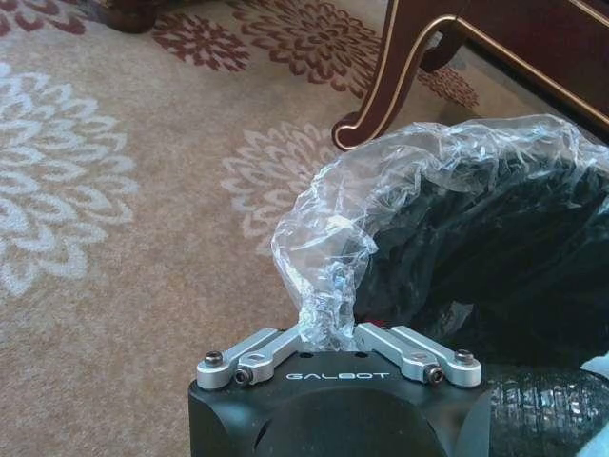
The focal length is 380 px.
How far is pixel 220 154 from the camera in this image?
65.6 centimetres

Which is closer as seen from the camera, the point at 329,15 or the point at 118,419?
the point at 118,419

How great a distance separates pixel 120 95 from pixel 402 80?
499 millimetres

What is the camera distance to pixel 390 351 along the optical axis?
153mm

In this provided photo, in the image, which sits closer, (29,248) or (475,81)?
(29,248)

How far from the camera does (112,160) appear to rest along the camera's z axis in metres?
0.560

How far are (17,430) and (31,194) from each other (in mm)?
283

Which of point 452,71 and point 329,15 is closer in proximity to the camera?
point 329,15

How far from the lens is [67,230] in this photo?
470mm

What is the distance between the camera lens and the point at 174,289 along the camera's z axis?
1.571 ft

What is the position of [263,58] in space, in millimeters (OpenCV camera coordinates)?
(-104, -426, 907)

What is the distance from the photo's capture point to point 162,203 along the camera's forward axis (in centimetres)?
55.0

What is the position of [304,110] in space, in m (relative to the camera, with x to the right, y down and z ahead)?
(-0.005, -0.276, 0.841)

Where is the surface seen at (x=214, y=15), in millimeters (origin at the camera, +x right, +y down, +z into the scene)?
(-231, -551, 941)

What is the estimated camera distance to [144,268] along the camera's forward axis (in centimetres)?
48.0

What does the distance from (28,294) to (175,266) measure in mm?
162

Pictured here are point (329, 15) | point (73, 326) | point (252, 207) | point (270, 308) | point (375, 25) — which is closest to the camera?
point (73, 326)

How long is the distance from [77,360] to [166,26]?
2.441 ft

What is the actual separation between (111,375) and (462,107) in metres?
1.236

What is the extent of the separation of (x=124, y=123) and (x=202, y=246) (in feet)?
0.860

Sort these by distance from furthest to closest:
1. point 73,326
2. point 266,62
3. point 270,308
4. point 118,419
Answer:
point 266,62, point 270,308, point 73,326, point 118,419

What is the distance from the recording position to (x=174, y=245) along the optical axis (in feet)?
1.696

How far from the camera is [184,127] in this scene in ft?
2.173
